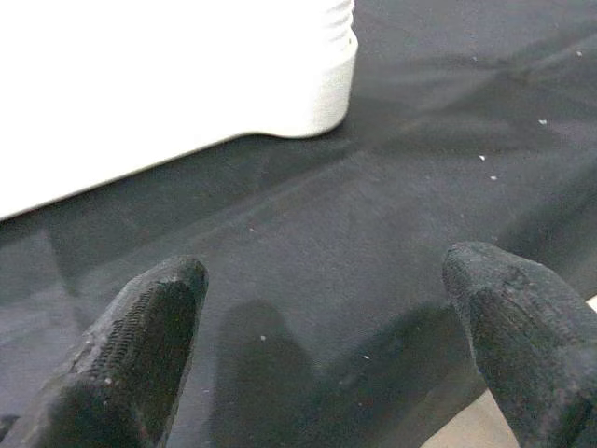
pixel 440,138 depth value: 0.226 metres
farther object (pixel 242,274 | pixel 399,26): Pixel 399,26
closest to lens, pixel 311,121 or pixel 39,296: Pixel 39,296
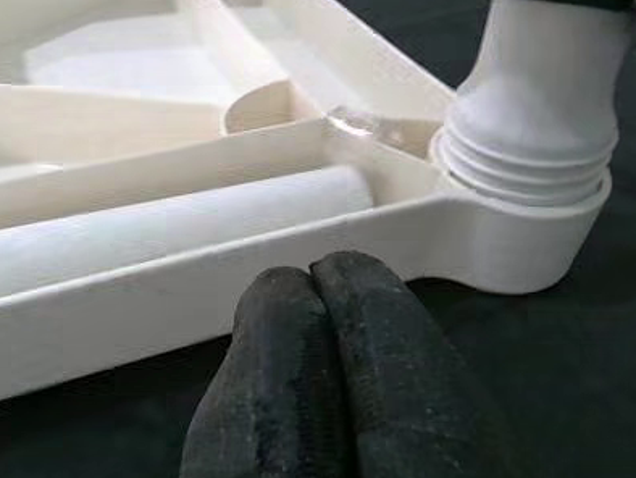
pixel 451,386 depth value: 0.067 metres
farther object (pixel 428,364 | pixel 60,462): Pixel 60,462
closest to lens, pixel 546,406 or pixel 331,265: Pixel 331,265
